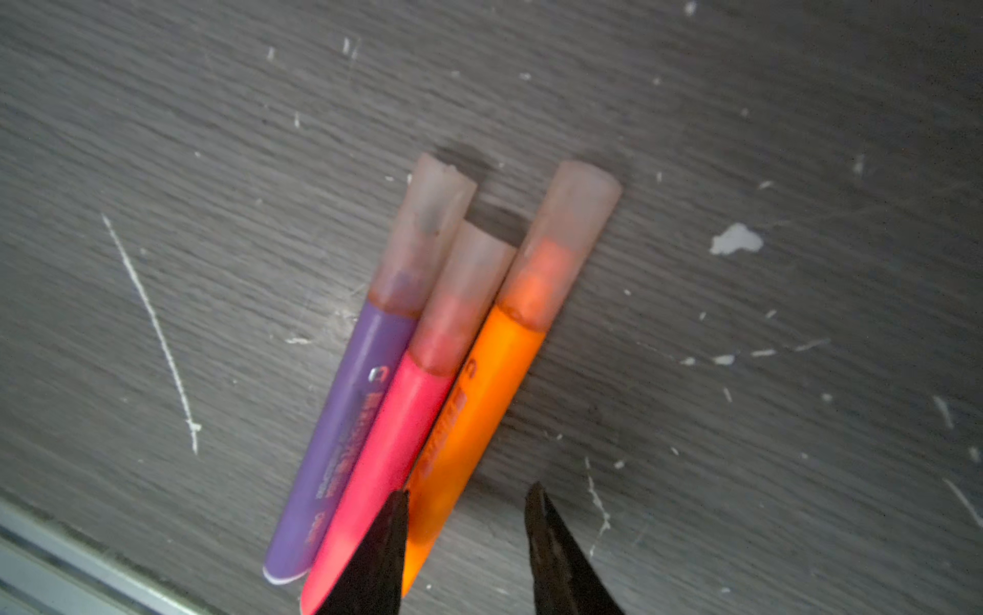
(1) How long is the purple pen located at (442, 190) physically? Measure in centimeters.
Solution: around 13.0 cm
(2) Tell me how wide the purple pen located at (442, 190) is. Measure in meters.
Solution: around 0.014 m
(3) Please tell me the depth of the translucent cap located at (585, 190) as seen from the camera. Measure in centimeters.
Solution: around 7.7 cm
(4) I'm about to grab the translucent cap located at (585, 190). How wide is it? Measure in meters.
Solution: around 0.015 m
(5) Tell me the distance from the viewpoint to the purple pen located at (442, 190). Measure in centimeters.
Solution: around 7.8 cm
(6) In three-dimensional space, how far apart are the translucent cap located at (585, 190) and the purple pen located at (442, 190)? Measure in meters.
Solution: around 0.032 m
